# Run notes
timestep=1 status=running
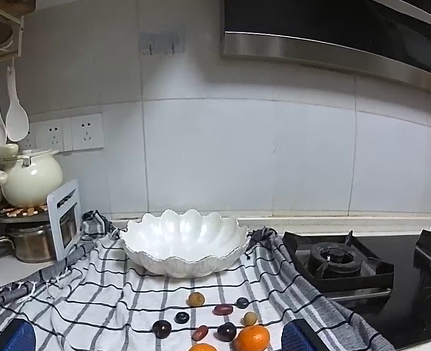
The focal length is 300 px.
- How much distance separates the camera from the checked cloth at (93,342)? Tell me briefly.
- 36.0 cm or so.
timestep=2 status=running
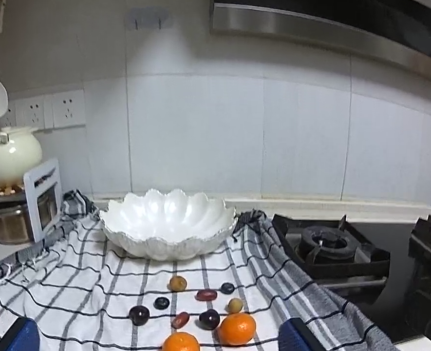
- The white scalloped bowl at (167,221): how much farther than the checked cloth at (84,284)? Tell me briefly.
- I'd say 25.3 cm.
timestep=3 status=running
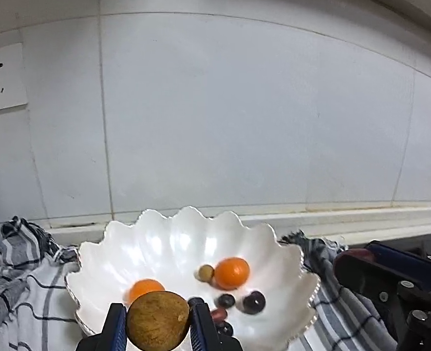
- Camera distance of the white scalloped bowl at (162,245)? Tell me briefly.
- The white scalloped bowl at (162,245) sits about 41.6 cm away.
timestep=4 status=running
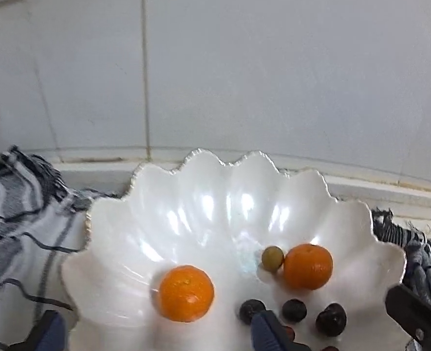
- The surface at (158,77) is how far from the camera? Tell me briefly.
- The depth is 27.7 cm.
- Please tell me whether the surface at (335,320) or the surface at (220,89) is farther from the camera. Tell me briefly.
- The surface at (220,89).
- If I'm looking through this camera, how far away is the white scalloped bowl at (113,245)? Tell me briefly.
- The white scalloped bowl at (113,245) sits about 22.5 cm away.
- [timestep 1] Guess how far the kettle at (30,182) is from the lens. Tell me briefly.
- 57.7 cm or so.
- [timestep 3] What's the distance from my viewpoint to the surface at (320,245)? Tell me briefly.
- Approximately 43.2 cm.
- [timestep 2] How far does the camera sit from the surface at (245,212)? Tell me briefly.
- Somewhere near 71.3 cm.
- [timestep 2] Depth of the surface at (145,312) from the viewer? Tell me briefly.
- Around 36.7 cm.
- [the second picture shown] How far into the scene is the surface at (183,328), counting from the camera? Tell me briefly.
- It's 36.5 cm away.
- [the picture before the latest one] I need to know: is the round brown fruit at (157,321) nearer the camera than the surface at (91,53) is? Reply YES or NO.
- YES
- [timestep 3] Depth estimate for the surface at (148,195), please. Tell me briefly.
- Depth: 44.9 cm.
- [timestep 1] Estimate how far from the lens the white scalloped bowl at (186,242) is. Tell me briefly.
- I'd say 71.5 cm.
